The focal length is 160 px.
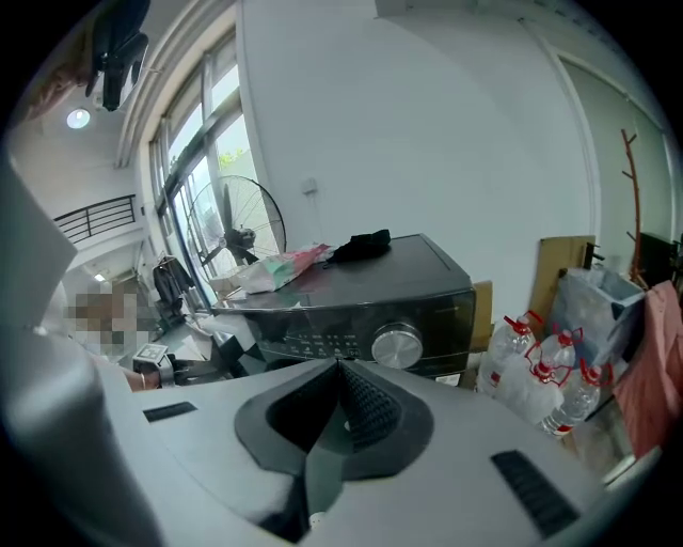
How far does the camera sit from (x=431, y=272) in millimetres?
230

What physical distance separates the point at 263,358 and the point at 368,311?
283mm

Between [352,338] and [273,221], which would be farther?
[273,221]

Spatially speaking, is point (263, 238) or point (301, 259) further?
point (263, 238)

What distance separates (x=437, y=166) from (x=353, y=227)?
57.0 centimetres

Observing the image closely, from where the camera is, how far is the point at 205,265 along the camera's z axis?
0.95 metres

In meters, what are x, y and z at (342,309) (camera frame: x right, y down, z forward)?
(0.002, 0.043, 0.212)

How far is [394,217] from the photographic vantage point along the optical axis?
84.1 cm

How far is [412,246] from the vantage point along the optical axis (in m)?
0.42

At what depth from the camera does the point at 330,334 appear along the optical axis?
0.748 ft

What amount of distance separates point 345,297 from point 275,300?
0.490 feet

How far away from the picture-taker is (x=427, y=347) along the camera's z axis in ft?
0.62

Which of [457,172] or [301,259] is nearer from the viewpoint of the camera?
[301,259]

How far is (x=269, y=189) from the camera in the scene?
1.01 m

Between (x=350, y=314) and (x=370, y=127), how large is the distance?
3.234 feet

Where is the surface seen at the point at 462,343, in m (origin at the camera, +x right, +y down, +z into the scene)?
(0.161, 0.088, 0.175)

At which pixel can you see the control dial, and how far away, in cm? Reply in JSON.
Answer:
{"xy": [397, 347], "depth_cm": 18.3}

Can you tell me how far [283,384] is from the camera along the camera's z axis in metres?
0.07
